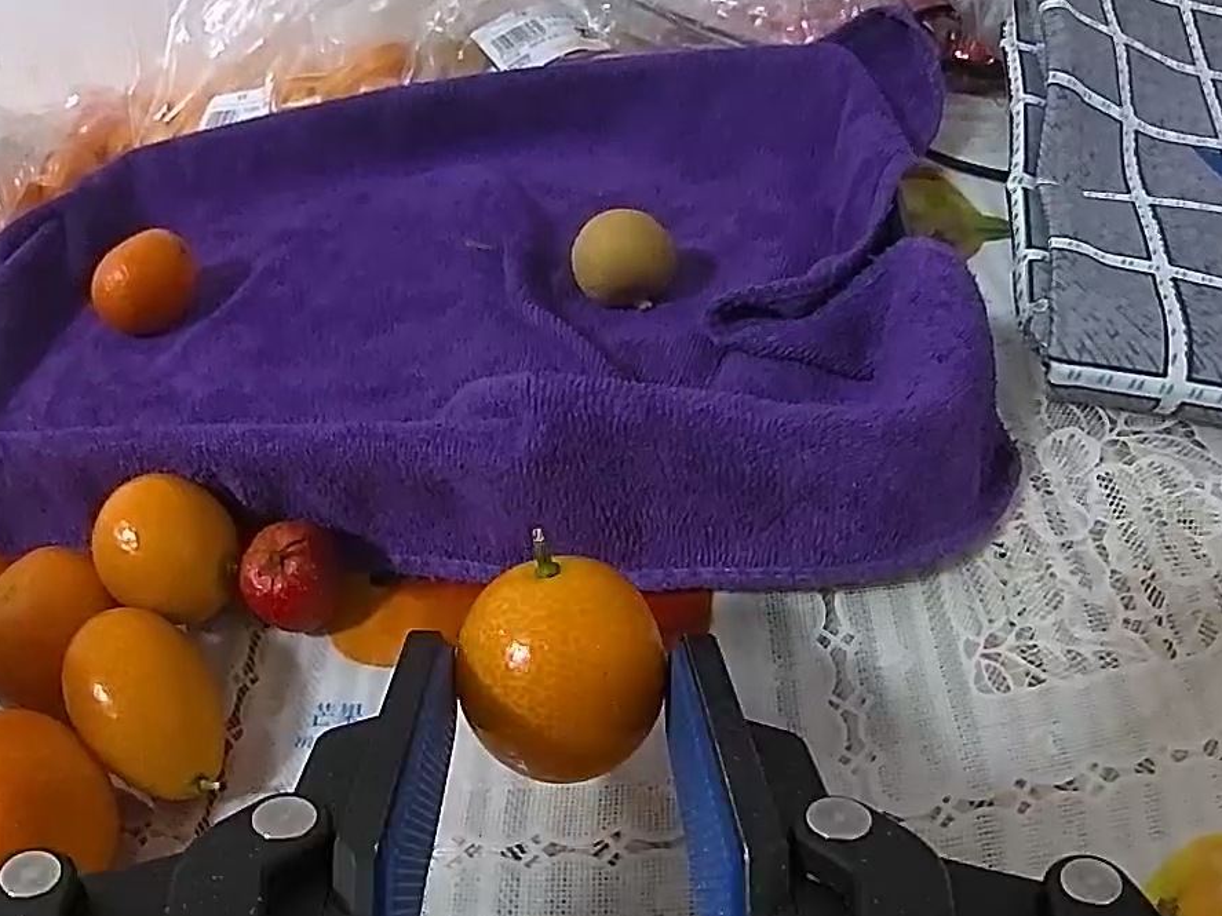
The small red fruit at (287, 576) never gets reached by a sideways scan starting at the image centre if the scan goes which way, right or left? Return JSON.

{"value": "right"}

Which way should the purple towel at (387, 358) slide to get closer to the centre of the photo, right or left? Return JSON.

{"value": "right"}

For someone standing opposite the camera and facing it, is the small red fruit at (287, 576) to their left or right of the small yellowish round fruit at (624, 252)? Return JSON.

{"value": "right"}

